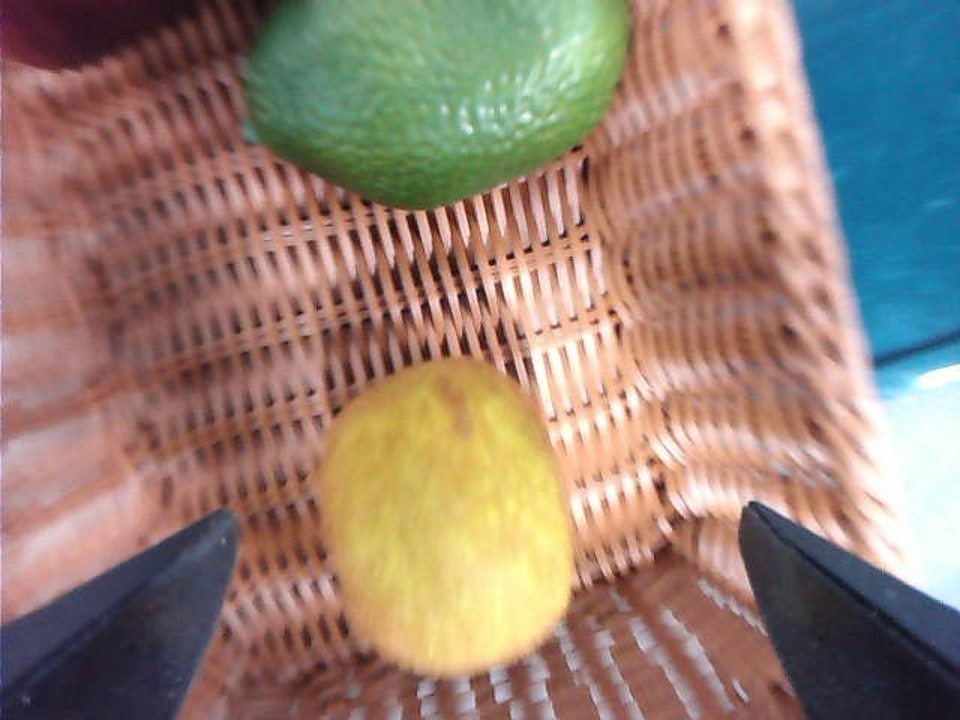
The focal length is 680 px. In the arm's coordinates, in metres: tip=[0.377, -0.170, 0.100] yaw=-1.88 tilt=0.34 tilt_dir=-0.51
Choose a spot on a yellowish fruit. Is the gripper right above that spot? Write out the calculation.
Yellowish fruit: pixel (446, 518)
Going straight down, the gripper lands at: (489, 499)
Offset right in the picture ~ -0.010 m
Offset up in the picture ~ -0.003 m
Picture right, in the arm's axes = (cos(yaw), sin(yaw)) = (cos(-1.88), sin(-1.88)) = (-0.304, -0.953)
Picture up, in the arm's axes = (-sin(yaw), cos(yaw)) = (0.953, -0.304)
Move = offset right * picture right + offset up * picture up = -0.010 * (-0.304, -0.953) + (-0.003) * (0.953, -0.304) = (0.000, 0.010) m
Goal = tip + move = (0.377, -0.170) + (0.000, 0.010) = (0.377, -0.160) m
Length of the move = sqrt(0.000**2 + 0.010**2) = 0.010 m
Lined up (within 0.02 m)? 0.010 < 0.02, so yes
